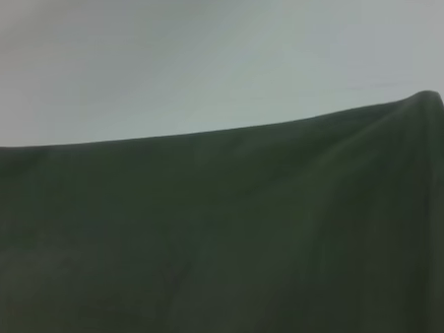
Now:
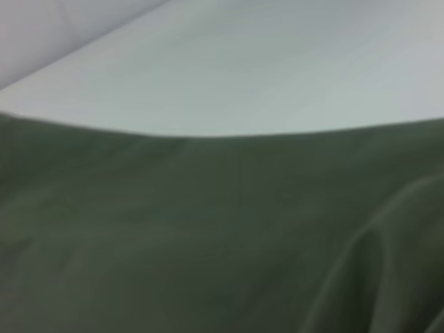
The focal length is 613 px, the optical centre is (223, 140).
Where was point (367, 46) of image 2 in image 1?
[165, 106]
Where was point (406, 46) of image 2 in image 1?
[207, 111]
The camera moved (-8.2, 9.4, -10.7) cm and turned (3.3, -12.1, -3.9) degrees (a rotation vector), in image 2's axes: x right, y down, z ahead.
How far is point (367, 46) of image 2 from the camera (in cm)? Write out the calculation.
In image 1: (165, 106)
Lens distortion: small
Without the rotation = (165, 106) rotated by (-3.3, 12.1, 3.9) degrees = (296, 142)
Disparity in y = 142 - 46 = 96 px
Pixels from centre = 142 - 140 = 2 px
Depth = (focal length * move down - pixels from centre * move ahead) / disparity = (613 * 9.4 - 2 * (-10.7)) / 96 = (5762.2 - (-21.4)) / 96 = 5783.6 / 96 = 60.2 cm
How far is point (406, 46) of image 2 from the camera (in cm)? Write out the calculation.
In image 1: (207, 111)
Lens distortion: small
Without the rotation = (207, 111) rotated by (-3.3, 12.1, 3.9) degrees = (338, 150)
Disparity in y = 150 - 46 = 104 px
Pixels from centre = 150 - 140 = 10 px
Depth = (focal length * move down - pixels from centre * move ahead) / disparity = (613 * 9.4 - 10 * (-10.7)) / 104 = (5762.2 - (-107)) / 104 = 5869.2 / 104 = 56.4 cm
